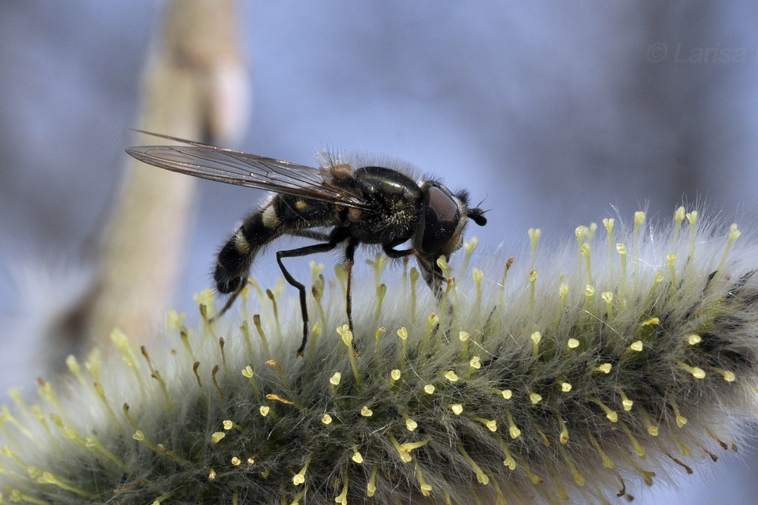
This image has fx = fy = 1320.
Tell me the distance from the viewpoint to the fly. Measure in centimeters. Number only. Answer: 4.6
Give me the longest visible dimension of the fly. Measure in centimeters. Number only. Answer: 1.2
How far is it from the fly at (x=326, y=213) over to the willow catkin at (x=352, y=445)? Measure in centimeters. Number only. Answer: 1.0
